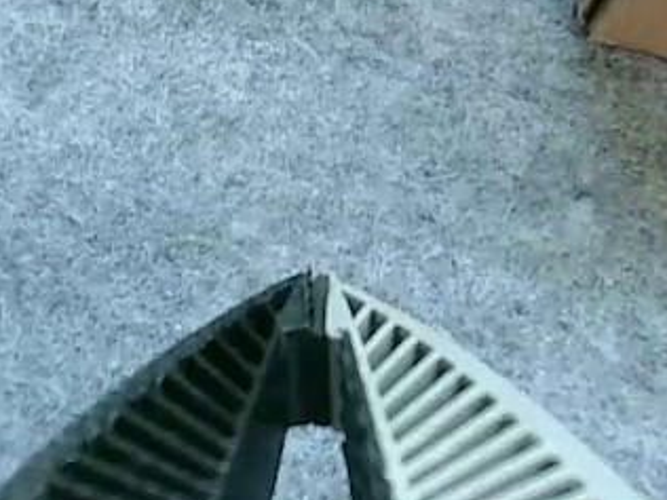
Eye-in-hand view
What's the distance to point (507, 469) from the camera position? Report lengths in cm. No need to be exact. ~10 cm
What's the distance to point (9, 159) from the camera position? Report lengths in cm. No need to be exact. ~17 cm
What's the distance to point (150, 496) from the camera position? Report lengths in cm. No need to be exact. ~9 cm
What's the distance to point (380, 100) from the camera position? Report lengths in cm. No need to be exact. ~17 cm
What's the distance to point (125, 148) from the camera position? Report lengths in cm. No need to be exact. ~17 cm
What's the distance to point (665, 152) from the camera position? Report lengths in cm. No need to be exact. ~18 cm
